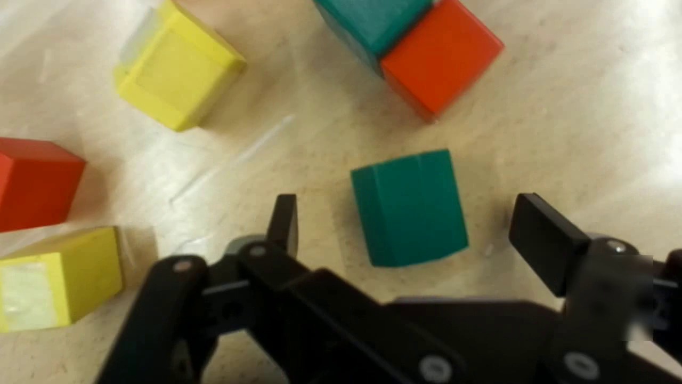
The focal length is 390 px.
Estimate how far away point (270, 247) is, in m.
0.116
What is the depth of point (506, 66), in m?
0.174
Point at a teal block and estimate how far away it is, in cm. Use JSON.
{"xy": [375, 24], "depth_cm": 12.6}
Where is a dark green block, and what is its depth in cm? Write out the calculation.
Position in the image: (412, 207)
Edge pixels: (398, 157), (421, 262)
Size in the image = sqrt((421 - 398)^2 + (262 - 157)^2) = 107 px
Real size: about 4.1 cm
Depth = focal length * real size / size in the image = 390 * 4.1 / 107 = 14.9 cm
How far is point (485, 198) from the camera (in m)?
0.175
